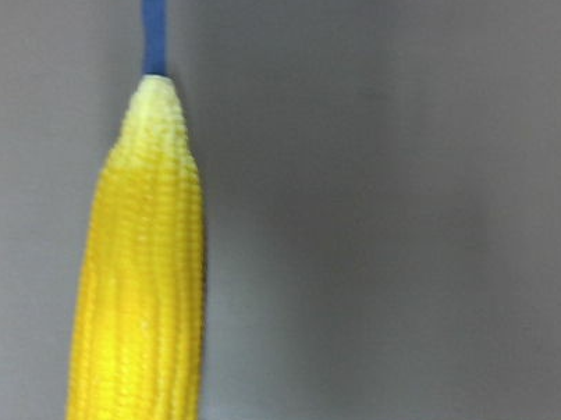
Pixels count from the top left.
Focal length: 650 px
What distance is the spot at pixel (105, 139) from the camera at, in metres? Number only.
0.280

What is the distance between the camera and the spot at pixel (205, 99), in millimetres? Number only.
282

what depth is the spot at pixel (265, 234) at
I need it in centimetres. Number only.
29.4

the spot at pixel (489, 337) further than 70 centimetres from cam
No.

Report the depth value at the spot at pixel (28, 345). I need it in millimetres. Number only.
290

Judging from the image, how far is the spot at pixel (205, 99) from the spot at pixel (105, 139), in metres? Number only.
0.046

